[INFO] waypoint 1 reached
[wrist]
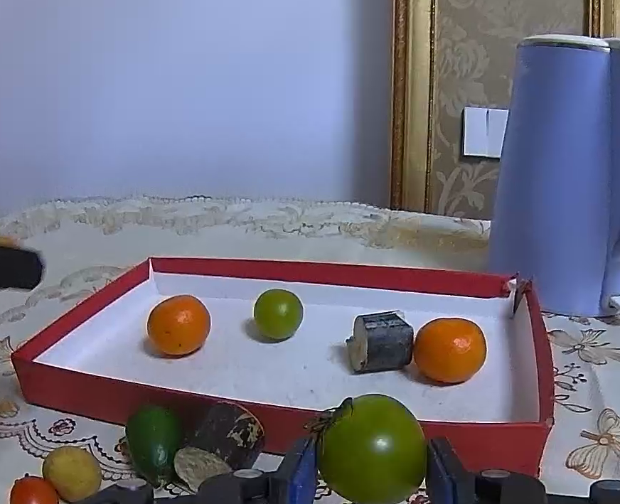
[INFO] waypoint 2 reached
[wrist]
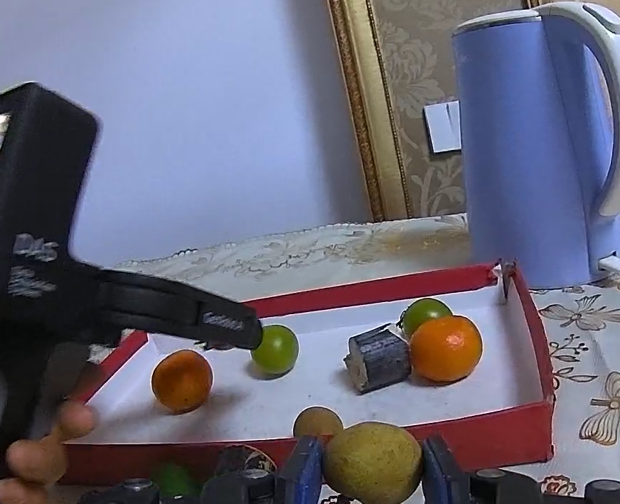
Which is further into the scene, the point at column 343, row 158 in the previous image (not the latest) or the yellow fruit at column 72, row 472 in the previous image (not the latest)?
The point at column 343, row 158 in the previous image (not the latest).
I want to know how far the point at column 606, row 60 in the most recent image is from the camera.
About 12.3 in from the camera.
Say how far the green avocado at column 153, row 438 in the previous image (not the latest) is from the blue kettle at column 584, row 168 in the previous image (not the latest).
I'd say 13.9 in.
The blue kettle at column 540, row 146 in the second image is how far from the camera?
Around 15.0 in.
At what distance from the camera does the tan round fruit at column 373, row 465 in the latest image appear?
About 4.8 in from the camera.
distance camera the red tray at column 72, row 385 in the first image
It's 11.0 in away.
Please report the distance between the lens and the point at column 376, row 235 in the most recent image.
26.6 in, roughly.
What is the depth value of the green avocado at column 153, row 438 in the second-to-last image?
9.3 in or so.
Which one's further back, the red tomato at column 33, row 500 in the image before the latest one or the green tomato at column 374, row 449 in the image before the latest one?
That's the red tomato.
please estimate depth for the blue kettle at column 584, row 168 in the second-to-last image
Somewhere near 14.6 in.
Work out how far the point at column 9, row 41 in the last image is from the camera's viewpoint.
The camera is 41.2 in from the point at column 9, row 41 in the last image.
